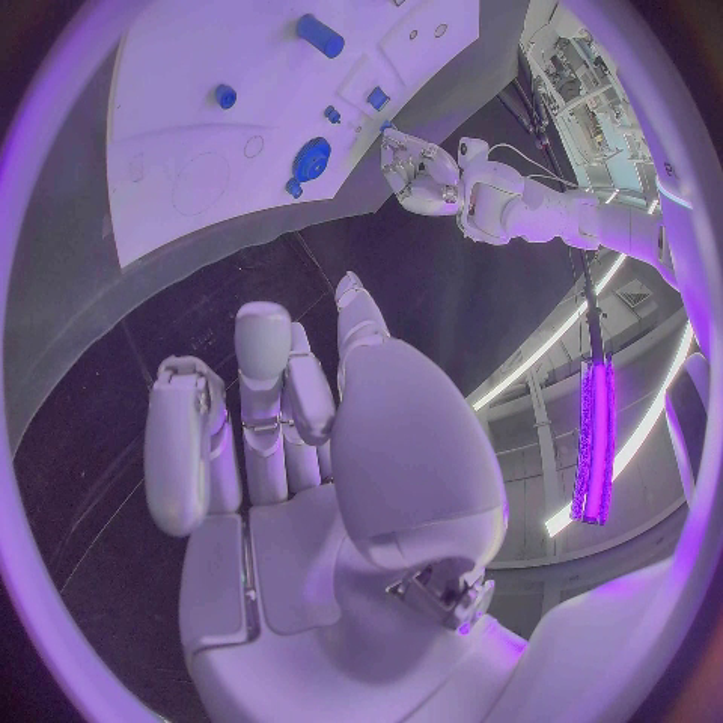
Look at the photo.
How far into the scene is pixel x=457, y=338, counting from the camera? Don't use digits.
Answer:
Forty-three inches.
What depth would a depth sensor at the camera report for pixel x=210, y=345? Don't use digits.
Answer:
Twenty-four inches.
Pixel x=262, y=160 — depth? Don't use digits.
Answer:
Seven inches.
